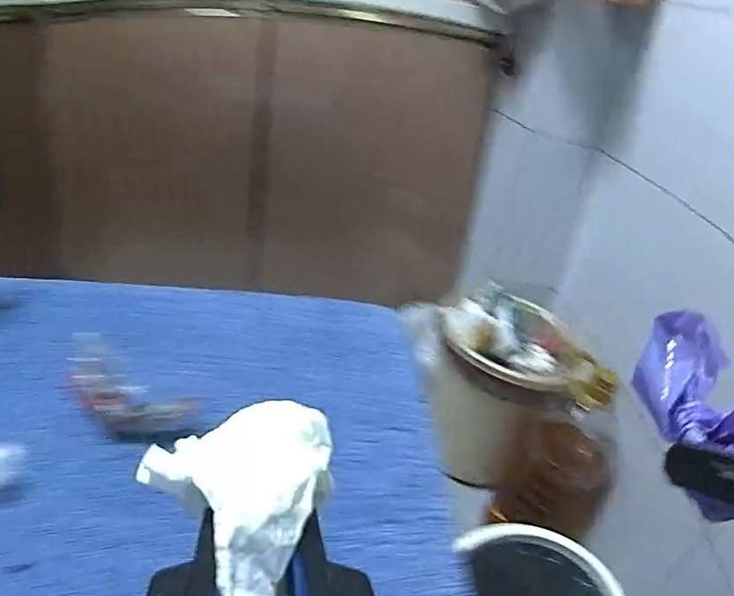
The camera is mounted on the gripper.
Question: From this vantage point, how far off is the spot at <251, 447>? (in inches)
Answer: Somewhere near 4.4 in.

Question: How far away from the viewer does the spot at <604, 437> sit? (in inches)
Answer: Maybe 31.8 in.

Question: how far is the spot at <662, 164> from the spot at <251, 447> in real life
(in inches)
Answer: It's about 32.6 in.

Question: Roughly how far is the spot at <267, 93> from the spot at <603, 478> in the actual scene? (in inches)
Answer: Roughly 35.1 in in a straight line.

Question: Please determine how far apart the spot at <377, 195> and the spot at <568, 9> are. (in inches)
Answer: That's roughly 21.7 in.

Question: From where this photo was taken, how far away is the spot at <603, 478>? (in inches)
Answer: It's roughly 28.8 in from the lens.

